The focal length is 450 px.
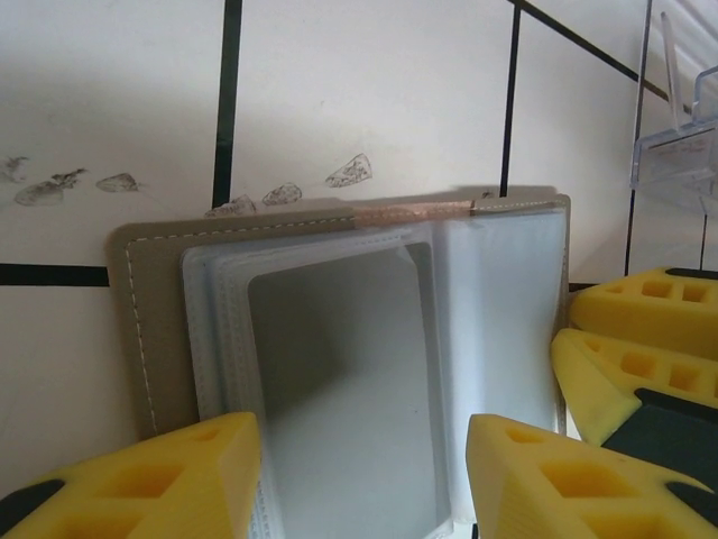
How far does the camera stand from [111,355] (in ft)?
0.29

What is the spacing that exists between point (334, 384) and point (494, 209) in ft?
0.26

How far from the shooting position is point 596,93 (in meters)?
0.19

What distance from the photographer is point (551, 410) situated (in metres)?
0.17

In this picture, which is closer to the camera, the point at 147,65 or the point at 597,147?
the point at 147,65

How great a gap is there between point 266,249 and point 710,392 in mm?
135

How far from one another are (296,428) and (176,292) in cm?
4.2

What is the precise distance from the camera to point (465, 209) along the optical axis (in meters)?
0.14

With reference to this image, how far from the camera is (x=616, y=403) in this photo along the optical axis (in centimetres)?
13.8

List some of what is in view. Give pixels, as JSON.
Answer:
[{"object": "clear sleeves", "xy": [338, 371]}]

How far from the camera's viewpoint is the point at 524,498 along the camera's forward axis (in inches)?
2.50

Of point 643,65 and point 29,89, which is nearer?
point 29,89

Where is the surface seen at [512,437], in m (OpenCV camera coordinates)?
(0.028, 0.030, 0.079)

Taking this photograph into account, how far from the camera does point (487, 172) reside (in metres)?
0.15

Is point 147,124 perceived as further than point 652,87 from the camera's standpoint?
No

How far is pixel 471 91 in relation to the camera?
0.14 metres

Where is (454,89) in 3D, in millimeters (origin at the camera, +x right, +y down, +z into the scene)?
(31, -57, 139)

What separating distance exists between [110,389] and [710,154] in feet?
0.87
